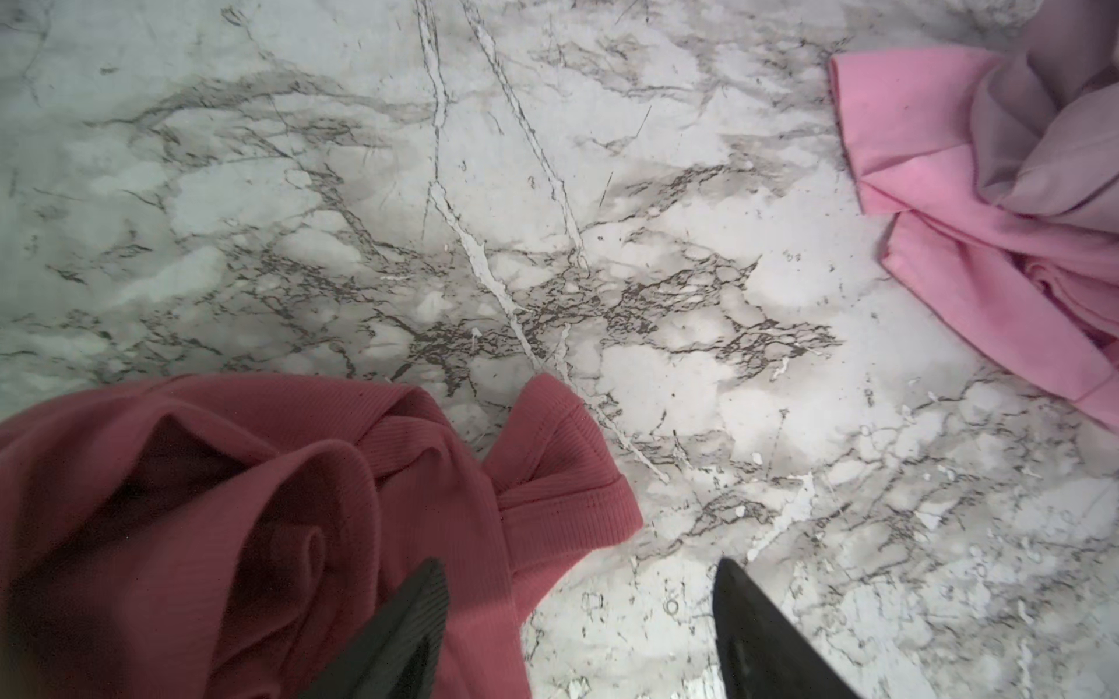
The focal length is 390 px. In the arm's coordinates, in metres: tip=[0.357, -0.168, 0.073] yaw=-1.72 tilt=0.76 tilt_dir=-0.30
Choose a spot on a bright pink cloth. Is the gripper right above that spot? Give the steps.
Bright pink cloth: at (1020, 280)
Where the gripper would land: (551, 550)
Gap right in the image ≈ 0.240 m
Gap up in the image ≈ 0.115 m
Image right, in the arm's axes = (cos(yaw), sin(yaw)) = (cos(-1.72), sin(-1.72)) = (-0.149, -0.989)
Image up, in the arm's axes = (-sin(yaw), cos(yaw)) = (0.989, -0.149)
Move = gap right × image right + gap up × image up = 0.240 × (-0.149, -0.989) + 0.115 × (0.989, -0.149) = (0.078, -0.254) m
New position = tip + move = (0.357, -0.168) + (0.078, -0.254) = (0.435, -0.422) m
Length of the move = √(0.078² + (-0.254)²) = 0.266 m
Lined up (within 0.02 m)? 0.266 ≥ 0.02, so no
